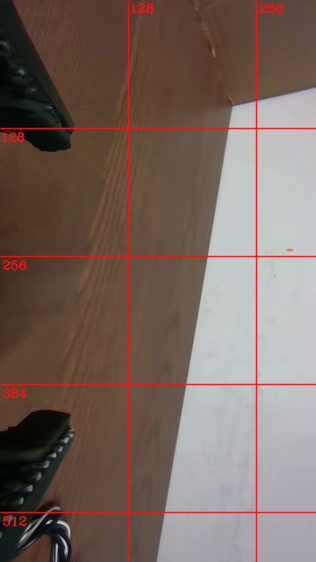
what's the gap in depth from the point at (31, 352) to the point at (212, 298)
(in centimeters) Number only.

33.1

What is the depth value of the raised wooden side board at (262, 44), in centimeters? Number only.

51.8

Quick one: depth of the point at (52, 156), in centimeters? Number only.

27.5

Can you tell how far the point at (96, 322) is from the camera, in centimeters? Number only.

35.2

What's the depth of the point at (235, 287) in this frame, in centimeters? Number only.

58.9

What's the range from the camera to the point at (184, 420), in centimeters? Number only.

59.0

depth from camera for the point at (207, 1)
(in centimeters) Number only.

46.9

